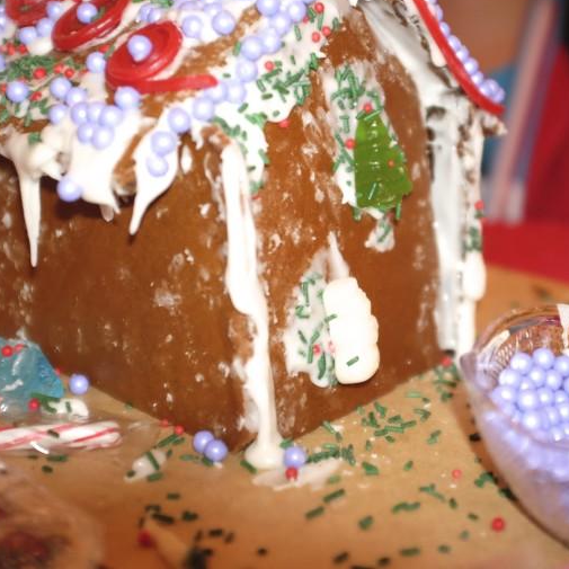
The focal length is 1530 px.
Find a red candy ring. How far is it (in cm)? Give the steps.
Location: (153, 63)
Opposite edges: (107, 61), (215, 79)
Span in the image = √((215 - 107)² + (79 - 61)²) = 109 px
Physical span ≈ 2.9 cm
Distance = focal length · physical span / span in the image = 1530 · 2.9 / 109 = 40.7 cm
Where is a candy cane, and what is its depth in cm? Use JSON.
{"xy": [50, 436], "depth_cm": 43.3}
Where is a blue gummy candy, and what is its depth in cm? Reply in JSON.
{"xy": [16, 372], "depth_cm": 45.6}
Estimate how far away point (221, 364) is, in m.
0.42
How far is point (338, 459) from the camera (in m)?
0.43
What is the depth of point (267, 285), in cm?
41.7
